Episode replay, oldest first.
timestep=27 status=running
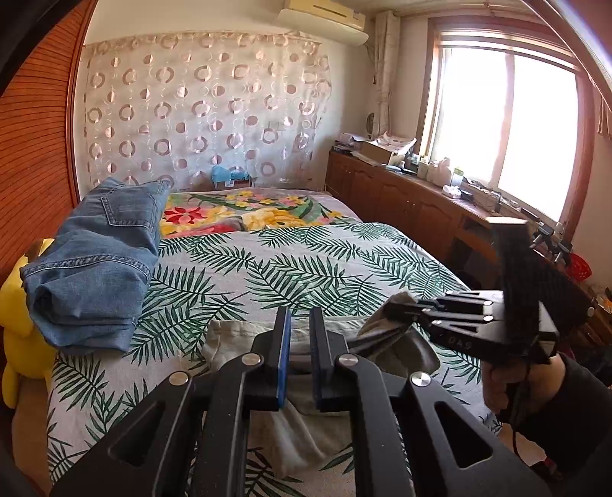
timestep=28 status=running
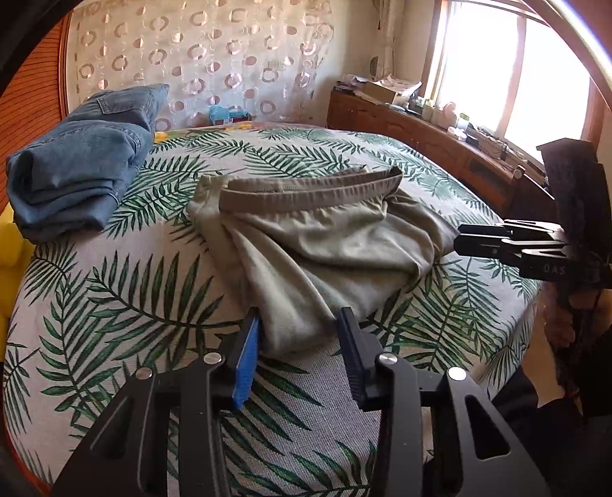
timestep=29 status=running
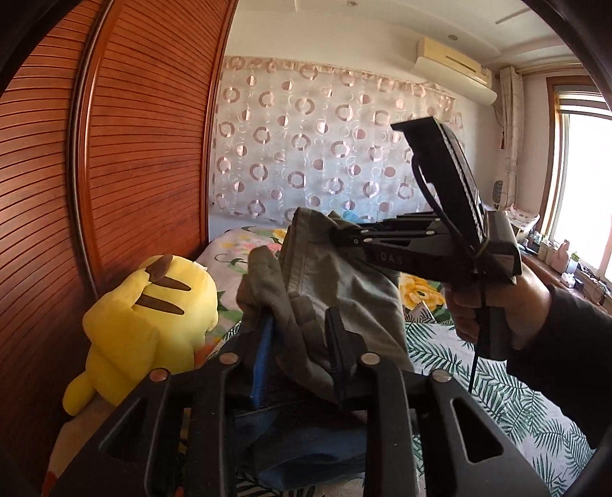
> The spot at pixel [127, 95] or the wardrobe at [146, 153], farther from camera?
The wardrobe at [146, 153].
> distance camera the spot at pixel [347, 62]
1.54 m.
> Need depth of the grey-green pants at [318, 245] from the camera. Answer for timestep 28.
0.14 m.
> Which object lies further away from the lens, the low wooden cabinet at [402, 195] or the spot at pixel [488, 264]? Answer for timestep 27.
The low wooden cabinet at [402, 195].
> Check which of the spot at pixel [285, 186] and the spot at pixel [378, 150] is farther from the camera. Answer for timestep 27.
The spot at pixel [285, 186].
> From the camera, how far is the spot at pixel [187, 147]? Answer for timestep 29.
0.83 m.
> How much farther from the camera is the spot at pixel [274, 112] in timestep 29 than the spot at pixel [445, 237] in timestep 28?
1.61 m.
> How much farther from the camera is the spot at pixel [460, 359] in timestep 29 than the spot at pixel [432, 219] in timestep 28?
0.10 m.
